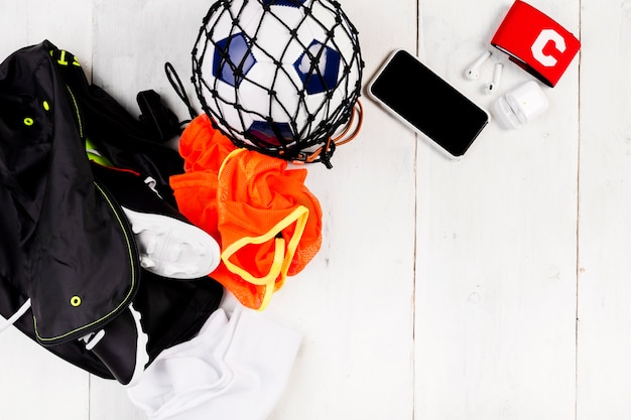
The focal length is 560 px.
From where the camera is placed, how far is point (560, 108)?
79cm

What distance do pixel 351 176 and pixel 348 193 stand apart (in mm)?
25

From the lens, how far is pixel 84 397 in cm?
87

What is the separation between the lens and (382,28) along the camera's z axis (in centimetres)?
79

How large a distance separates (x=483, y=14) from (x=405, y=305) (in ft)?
1.39

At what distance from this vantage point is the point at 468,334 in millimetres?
817

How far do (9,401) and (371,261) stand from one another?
23.7 inches

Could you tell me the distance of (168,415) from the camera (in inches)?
31.0

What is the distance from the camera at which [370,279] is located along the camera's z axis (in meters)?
0.82

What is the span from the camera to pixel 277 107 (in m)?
0.59

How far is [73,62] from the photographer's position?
2.55ft

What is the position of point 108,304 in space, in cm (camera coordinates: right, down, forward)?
(-24, 11, 66)

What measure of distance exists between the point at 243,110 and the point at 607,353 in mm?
624

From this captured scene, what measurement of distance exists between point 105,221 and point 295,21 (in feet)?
1.05

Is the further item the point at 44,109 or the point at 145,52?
the point at 145,52

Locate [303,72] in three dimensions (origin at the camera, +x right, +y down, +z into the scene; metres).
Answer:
(-0.01, -0.14, 0.57)

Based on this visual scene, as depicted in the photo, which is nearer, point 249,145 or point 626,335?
point 249,145

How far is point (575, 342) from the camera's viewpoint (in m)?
0.81

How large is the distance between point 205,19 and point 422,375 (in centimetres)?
57

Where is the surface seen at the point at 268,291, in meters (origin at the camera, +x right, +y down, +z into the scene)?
(-0.06, 0.10, 0.70)
